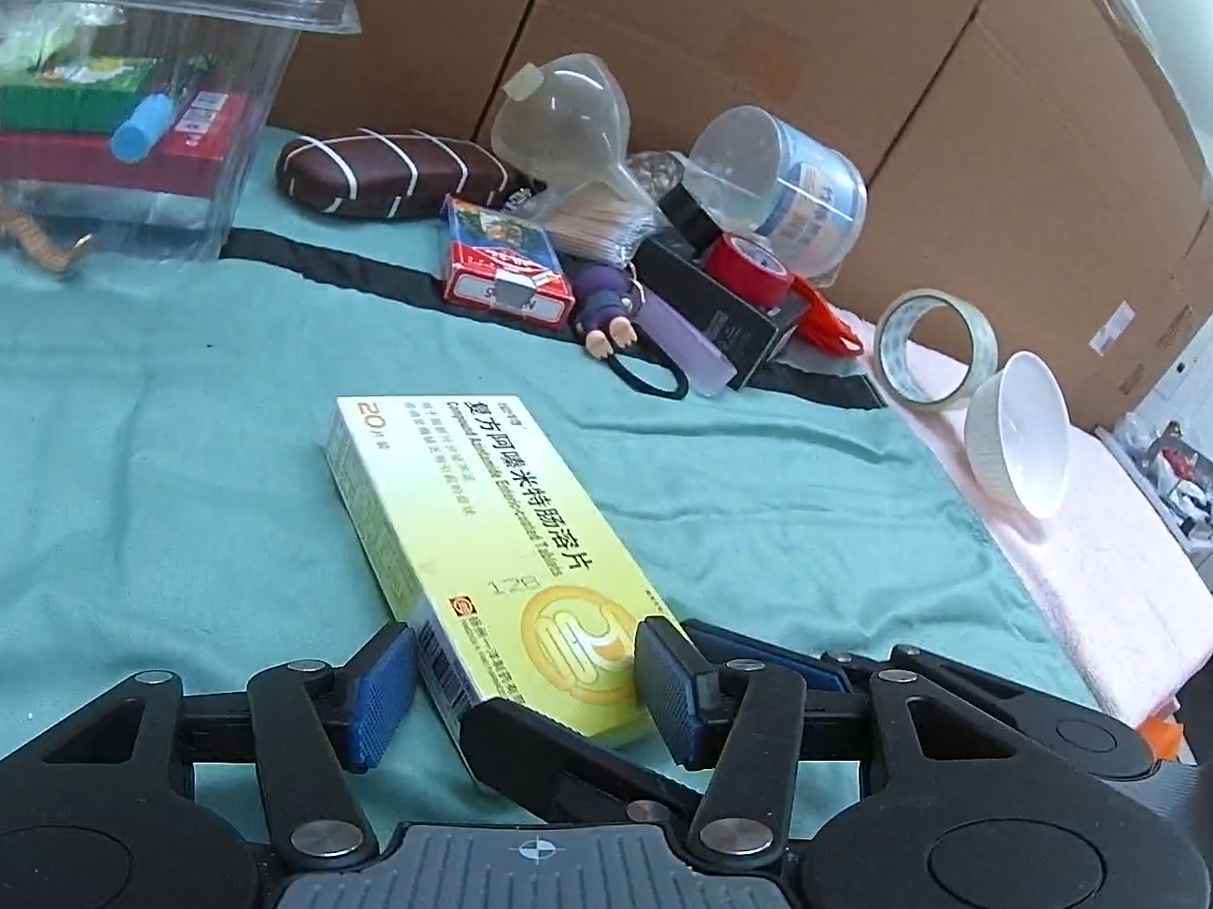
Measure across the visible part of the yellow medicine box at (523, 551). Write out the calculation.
Physical span ≈ 6.0 cm
Opposite edges: (391, 613), (602, 515)
Apparent span = √((602 − 391)² + (613 − 515)²) = 233 px
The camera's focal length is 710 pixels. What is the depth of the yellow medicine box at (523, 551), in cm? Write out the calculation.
Depth = focal length × physical span / apparent span = 710 × 6.0 / 233 = 18.3 cm
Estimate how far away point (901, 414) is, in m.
0.435
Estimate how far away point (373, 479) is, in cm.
17.6
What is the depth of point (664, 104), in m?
0.426
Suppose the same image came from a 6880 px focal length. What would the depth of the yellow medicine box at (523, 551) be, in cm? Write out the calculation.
Depth = focal length × physical span / apparent span = 6880 × 6.0 / 233 = 177.2 cm
